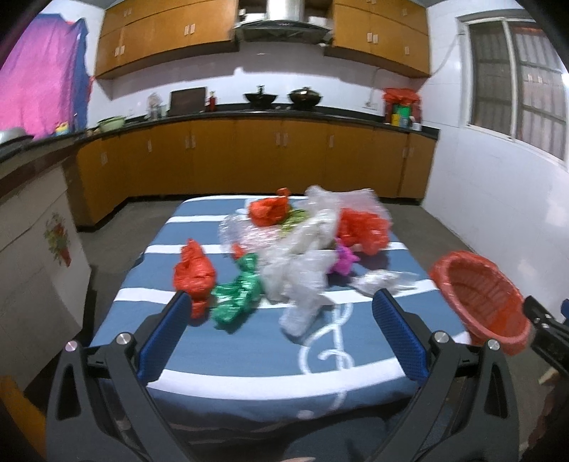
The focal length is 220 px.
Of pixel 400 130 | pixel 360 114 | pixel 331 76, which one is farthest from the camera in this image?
pixel 360 114

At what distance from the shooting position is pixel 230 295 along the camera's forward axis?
26.9cm

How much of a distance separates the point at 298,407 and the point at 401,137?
6.808 feet

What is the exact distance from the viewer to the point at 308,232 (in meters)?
0.301

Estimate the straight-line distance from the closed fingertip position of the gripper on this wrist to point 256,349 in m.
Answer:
0.145

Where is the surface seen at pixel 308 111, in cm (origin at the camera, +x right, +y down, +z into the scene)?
(21.4, -104.7, 167.3)

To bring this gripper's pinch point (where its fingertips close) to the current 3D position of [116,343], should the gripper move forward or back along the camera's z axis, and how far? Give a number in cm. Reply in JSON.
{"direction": "back", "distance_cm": 7.5}

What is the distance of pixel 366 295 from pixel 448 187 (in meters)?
1.936

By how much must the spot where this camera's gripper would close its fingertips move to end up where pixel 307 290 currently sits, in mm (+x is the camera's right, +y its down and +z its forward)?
(27, 32, 114)

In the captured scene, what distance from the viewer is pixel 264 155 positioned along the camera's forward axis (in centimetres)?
168.1

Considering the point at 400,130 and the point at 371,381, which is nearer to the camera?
the point at 371,381

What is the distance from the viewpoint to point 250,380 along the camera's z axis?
0.192m

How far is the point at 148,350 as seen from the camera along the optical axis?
0.060 m

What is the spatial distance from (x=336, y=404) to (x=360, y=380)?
1.55 inches

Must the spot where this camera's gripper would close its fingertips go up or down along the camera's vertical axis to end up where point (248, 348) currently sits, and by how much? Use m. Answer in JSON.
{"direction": "down", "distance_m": 0.102}

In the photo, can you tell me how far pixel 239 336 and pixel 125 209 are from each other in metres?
2.049

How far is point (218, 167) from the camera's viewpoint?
1.697m

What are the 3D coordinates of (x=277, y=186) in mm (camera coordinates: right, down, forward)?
(-58, -389, 1828)

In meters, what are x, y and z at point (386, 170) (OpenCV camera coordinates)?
(0.934, -0.570, 1.791)

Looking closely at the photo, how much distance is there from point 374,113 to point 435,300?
233.3 cm

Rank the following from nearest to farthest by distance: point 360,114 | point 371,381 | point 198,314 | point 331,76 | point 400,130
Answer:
point 371,381
point 198,314
point 400,130
point 331,76
point 360,114

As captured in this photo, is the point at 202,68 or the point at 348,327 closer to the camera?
the point at 348,327

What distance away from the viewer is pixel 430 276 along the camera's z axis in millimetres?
372

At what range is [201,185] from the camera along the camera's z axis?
69.42 inches

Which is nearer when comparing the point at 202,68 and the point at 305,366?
the point at 305,366

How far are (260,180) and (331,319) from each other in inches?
64.31

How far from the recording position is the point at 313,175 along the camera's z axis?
179.2 cm
